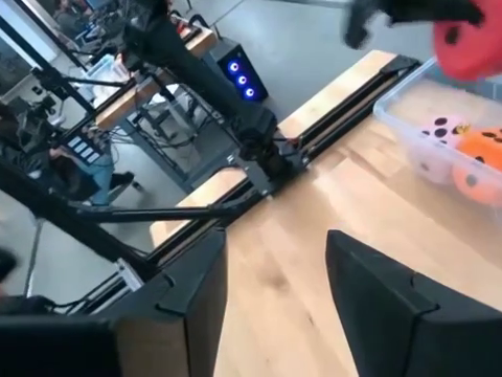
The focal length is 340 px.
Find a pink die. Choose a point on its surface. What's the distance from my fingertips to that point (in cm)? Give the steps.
Where the fingertips would meet: at (282, 244), depth ≈ 10.9 cm
Pink die: at (442, 131), depth ≈ 49.9 cm
Forward = object depth − fingertip depth = 49.9 − 10.9 = 39.0 cm
Right of the fingertips ≈ 27.4 cm
Down from the fingertips ≈ -9.9 cm
Distance = √(forward² + right² + down²) = √(39.0² + 27.4² + (-9.9)²) = 48.7 cm
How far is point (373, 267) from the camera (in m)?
0.078
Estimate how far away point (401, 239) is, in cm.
51.3
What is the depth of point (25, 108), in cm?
173.9
